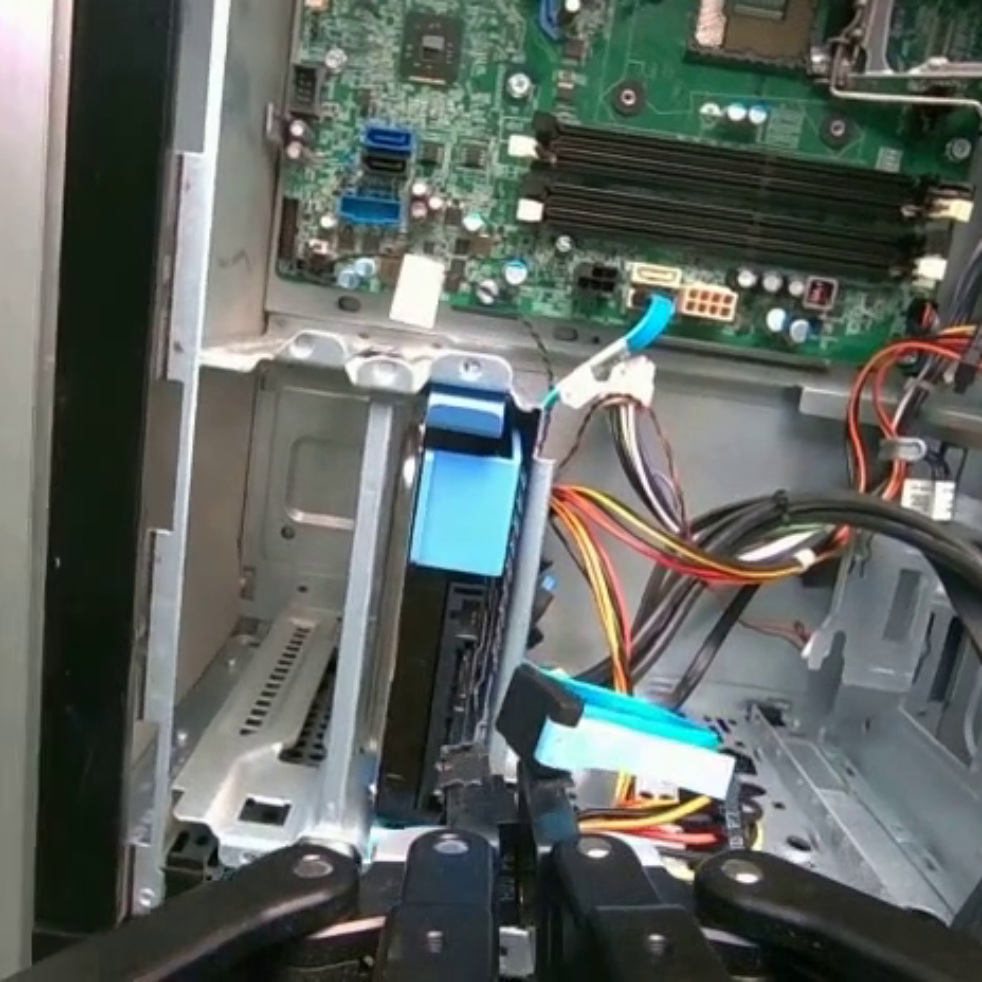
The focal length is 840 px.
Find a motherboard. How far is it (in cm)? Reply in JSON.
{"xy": [561, 144], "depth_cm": 29.4}
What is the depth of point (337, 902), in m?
0.101
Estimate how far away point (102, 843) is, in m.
0.186
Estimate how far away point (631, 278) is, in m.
0.304
